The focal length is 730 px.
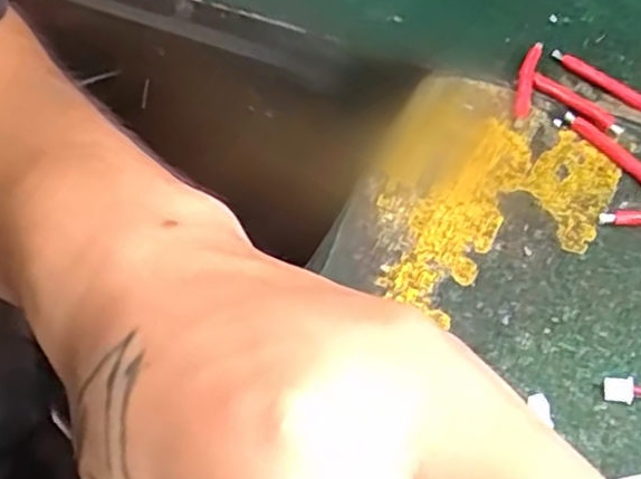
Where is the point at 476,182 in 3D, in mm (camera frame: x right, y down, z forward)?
(63, -23, 295)

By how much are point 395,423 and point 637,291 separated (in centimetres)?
18.2

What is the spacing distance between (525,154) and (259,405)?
0.753 ft

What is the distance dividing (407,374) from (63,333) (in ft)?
0.272

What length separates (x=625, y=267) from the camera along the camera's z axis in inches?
10.56

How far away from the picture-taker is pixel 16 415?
32.5 cm

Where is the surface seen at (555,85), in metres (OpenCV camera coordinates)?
(0.108, -0.070, 0.331)

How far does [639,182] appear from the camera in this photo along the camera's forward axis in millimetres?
293

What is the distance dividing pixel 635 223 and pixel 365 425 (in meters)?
0.210

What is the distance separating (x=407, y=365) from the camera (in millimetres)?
115

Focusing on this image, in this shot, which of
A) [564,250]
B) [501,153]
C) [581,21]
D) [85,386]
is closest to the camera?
[85,386]

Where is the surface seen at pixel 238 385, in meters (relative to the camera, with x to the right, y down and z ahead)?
(-0.012, 0.022, 0.109)

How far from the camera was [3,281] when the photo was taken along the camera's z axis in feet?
0.638

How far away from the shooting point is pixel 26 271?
0.178 metres

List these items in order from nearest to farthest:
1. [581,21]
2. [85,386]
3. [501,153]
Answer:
[85,386], [501,153], [581,21]

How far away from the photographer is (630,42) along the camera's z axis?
14.14 inches

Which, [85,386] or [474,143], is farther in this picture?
[474,143]

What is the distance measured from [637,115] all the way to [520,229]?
9.1 cm

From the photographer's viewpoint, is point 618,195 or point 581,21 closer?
point 618,195

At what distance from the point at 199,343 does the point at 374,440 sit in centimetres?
3.5

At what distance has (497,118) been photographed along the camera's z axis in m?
0.319

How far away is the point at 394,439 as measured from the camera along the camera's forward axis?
0.362 feet
